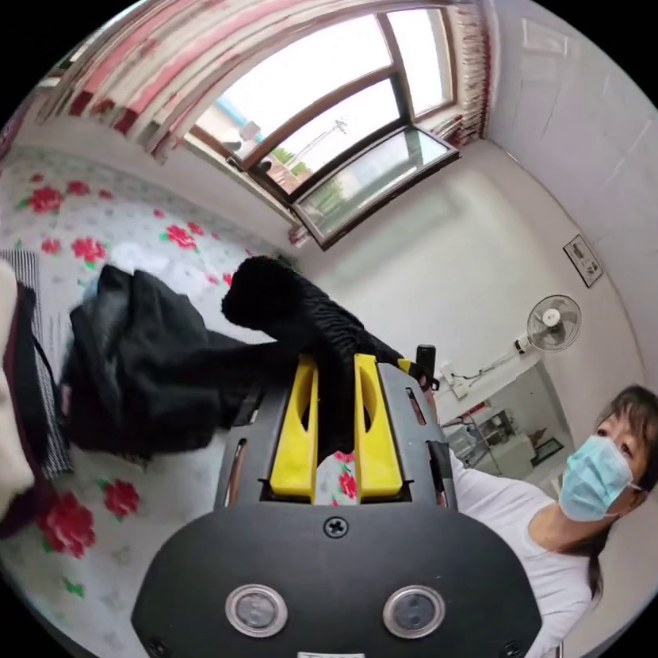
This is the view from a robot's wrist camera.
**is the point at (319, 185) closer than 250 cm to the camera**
Yes.

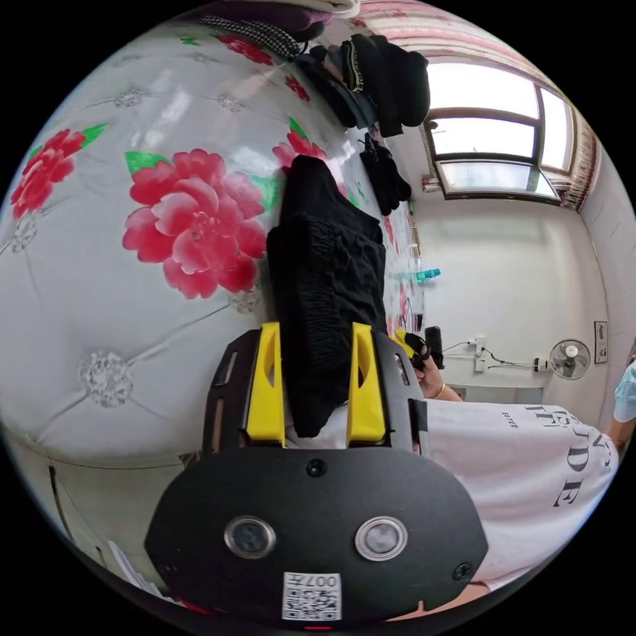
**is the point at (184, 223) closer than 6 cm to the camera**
No.

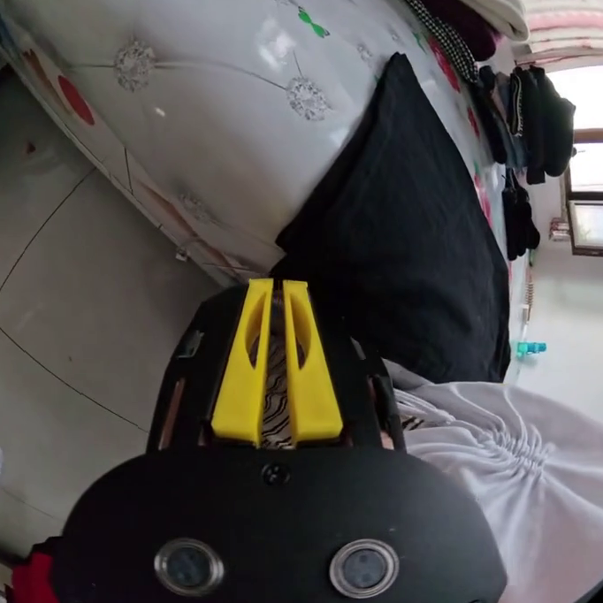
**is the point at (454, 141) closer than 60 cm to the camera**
Yes.

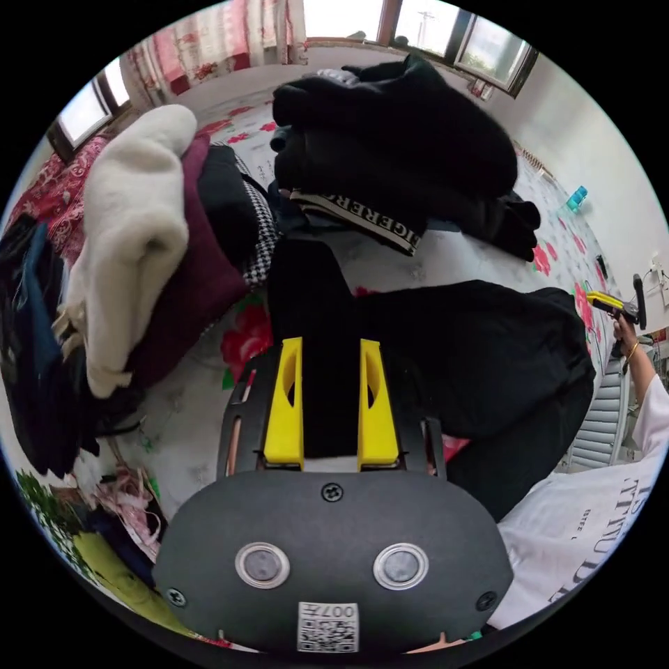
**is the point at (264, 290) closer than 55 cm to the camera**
Yes.

